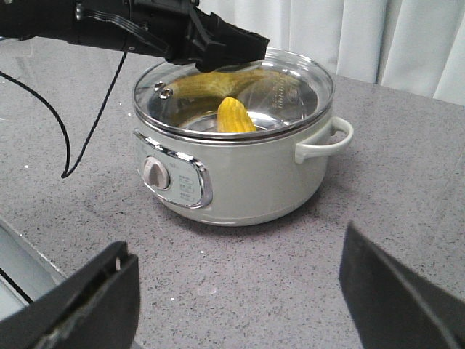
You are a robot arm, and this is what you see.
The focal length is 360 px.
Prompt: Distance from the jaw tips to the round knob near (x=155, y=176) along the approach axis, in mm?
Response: Looks like 260mm.

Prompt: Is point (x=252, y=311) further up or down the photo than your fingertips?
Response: In the photo, point (x=252, y=311) appears further down.

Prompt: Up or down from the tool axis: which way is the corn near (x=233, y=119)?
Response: You'd move down.

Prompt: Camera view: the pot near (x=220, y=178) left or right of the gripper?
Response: Left, judging by the image.

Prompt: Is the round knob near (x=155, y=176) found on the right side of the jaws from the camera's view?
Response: no

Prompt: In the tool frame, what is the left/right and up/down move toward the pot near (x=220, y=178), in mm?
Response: Go 15mm left and 68mm down.

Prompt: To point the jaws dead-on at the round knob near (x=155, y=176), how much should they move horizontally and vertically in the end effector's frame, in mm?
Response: Shift 85mm left and 76mm down.

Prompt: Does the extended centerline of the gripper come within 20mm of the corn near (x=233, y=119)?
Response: no

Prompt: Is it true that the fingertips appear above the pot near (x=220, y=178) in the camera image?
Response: No.

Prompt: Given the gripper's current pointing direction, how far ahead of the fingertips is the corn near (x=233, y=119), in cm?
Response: Roughly 34.5cm ahead of the tips.

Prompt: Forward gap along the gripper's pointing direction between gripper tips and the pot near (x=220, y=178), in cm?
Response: Looks like 23.6cm.

